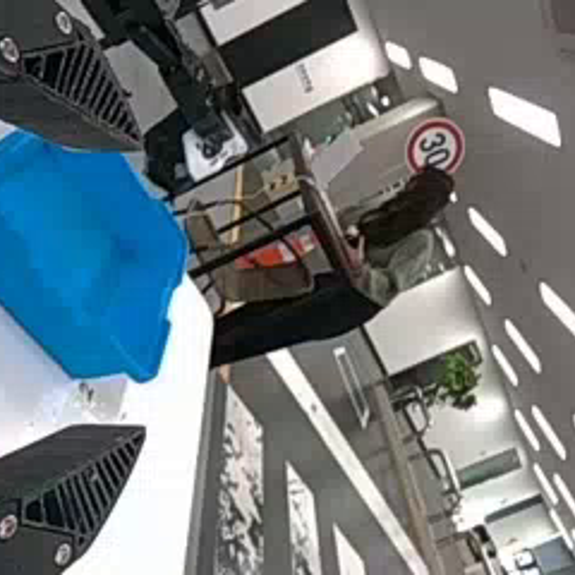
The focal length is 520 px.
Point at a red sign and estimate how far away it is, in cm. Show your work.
Location: (434, 149)
Opposite edges: (408, 144), (463, 144)
Apparent size = 463 − 408 = 55 px
True size ≈ 39.4 cm
Distance = focal length × true size / apparent size = 520 × 39.4 / 55 = 372.5 cm
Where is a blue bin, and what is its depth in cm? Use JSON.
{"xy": [68, 243], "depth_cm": 59.1}
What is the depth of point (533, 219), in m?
4.807
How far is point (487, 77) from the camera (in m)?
4.425
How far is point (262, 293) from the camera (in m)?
2.245
